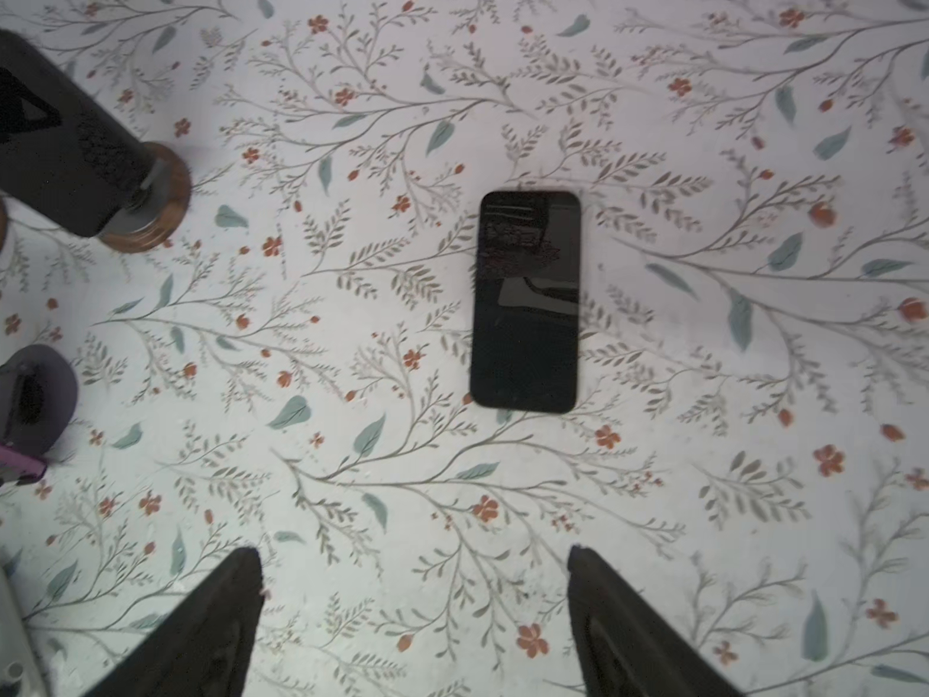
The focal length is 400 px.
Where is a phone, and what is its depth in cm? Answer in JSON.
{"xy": [527, 277], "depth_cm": 27.6}
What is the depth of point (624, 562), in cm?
24.6
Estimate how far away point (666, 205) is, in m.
0.281
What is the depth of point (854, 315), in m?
0.253
